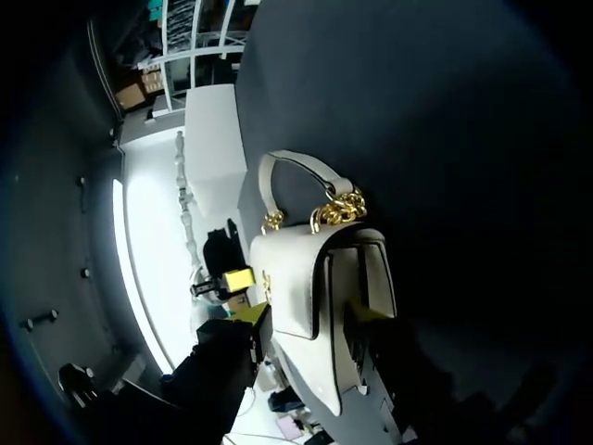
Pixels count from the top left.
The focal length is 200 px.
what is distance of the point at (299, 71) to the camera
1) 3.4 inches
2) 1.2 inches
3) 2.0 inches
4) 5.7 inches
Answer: 4
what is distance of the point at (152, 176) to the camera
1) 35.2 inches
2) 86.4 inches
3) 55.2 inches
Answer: 2
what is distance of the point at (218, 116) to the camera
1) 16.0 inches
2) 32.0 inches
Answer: 1
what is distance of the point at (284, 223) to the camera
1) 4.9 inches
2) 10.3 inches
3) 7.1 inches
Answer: 2
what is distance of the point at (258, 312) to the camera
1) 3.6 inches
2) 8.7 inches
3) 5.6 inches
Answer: 1
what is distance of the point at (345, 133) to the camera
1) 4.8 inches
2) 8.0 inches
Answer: 1
